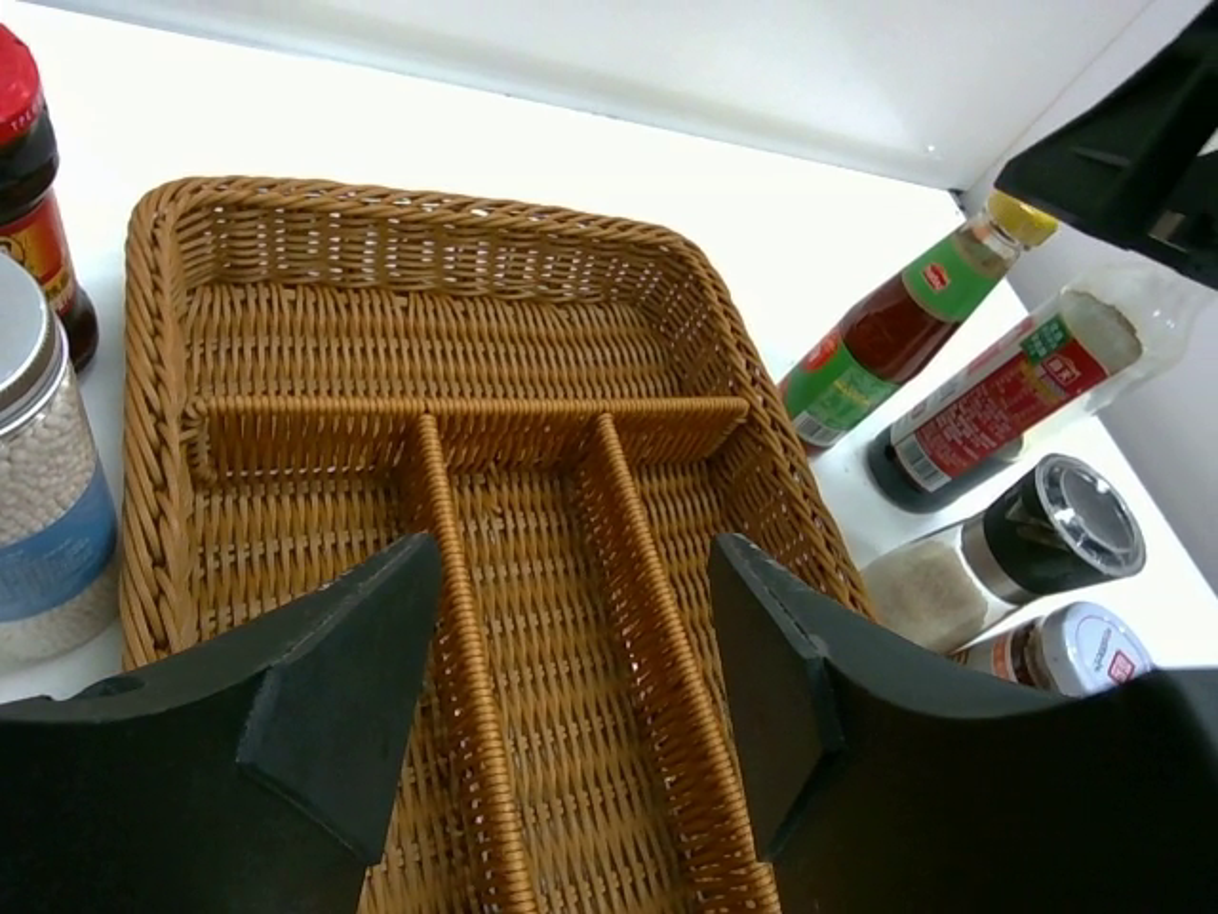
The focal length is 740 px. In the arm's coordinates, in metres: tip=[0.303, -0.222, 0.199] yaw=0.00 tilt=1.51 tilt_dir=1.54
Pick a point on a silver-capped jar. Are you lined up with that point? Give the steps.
Silver-capped jar: at (58, 509)
Going straight down, the gripper lands at: (399, 759)
Gap right in the image ~ -0.116 m
Gap up in the image ~ 0.035 m
Image right, in the arm's axes = (cos(yaw), sin(yaw)) = (cos(0.00), sin(0.00)) = (1.000, 0.000)
Image up, in the arm's axes = (-sin(yaw), cos(yaw)) = (0.000, 1.000)
Move = gap right * image right + gap up * image up = -0.116 * (1.000, 0.000) + 0.035 * (0.000, 1.000) = (-0.116, 0.035) m
Goal = tip + move = (0.303, -0.222) + (-0.116, 0.035) = (0.187, -0.187) m
Distance to move = sqrt((-0.116)**2 + 0.035**2) = 0.121 m
Lined up (within 0.02 m)? 0.121 >= 0.02, so no
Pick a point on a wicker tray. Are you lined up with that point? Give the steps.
Wicker tray: at (522, 381)
Going straight down, the gripper lands at: (399, 759)
Gap right in the image ~ 0.035 m
Gap up in the image ~ 0.200 m
Image right, in the arm's axes = (cos(yaw), sin(yaw)) = (cos(0.00), sin(0.00)) = (1.000, 0.000)
Image up, in the arm's axes = (-sin(yaw), cos(yaw)) = (0.000, 1.000)
Move = gap right * image right + gap up * image up = 0.035 * (1.000, 0.000) + 0.200 * (0.000, 1.000) = (0.035, 0.200) m
Goal = tip + move = (0.303, -0.222) + (0.035, 0.200) = (0.338, -0.022) m
Distance to move = sqrt(0.035**2 + 0.200**2) = 0.203 m
Lined up (within 0.02 m)? 0.203 >= 0.02, so no
